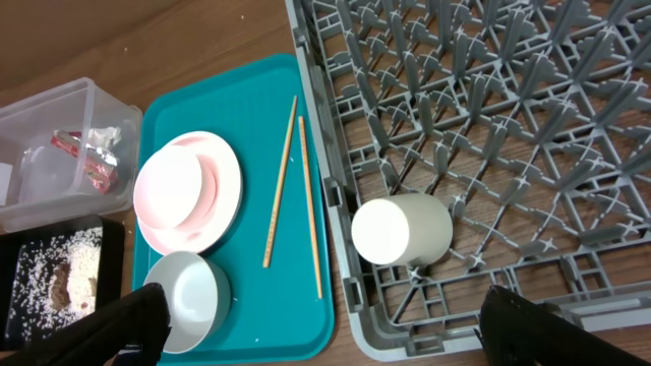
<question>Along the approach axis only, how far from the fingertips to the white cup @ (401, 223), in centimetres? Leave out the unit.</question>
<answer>16.1</answer>
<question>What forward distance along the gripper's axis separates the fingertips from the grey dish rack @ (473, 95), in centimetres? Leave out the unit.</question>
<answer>26.3</answer>
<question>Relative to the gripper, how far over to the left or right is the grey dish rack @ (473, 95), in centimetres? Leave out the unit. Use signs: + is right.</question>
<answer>14.8</answer>
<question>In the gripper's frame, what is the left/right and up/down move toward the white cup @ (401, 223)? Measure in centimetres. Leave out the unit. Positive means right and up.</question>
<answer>[6.3, -7.3]</answer>
